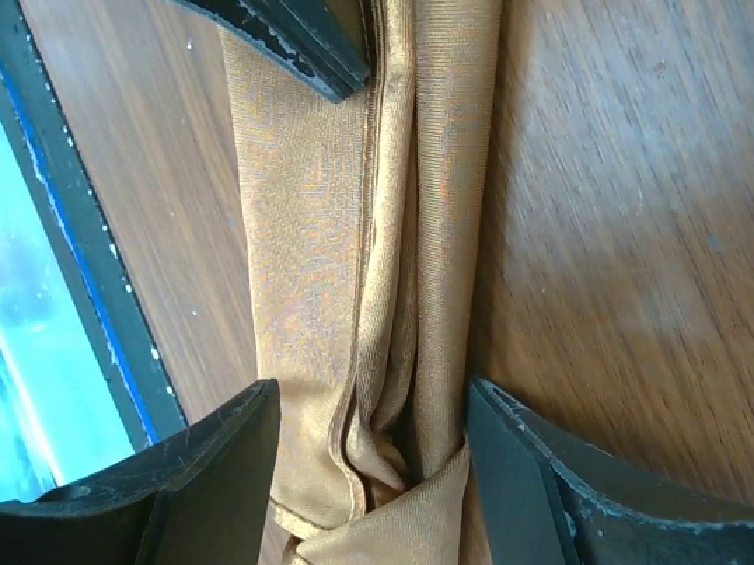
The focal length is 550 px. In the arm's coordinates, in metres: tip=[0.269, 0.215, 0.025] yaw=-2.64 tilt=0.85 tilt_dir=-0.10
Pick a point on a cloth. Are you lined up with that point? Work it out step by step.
Cloth: pixel (362, 188)
Where the gripper would land if it went straight down: (373, 390)
Gap right in the picture ≈ -0.016 m
Gap up in the picture ≈ 0.051 m
Picture right, in the arm's axes = (cos(yaw), sin(yaw)) = (cos(-2.64), sin(-2.64)) = (-0.877, -0.481)
Picture up, in the arm's axes = (-sin(yaw), cos(yaw)) = (0.481, -0.877)
Move = gap right · picture right + gap up · picture up = -0.016 · (-0.877, -0.481) + 0.051 · (0.481, -0.877) = (0.039, -0.037) m
Goal = tip + move = (0.269, 0.215) + (0.039, -0.037) = (0.308, 0.178) m
Distance to move = √(0.039² + (-0.037)²) = 0.054 m
Lined up (within 0.02 m)? 0.054 ≥ 0.02, so no
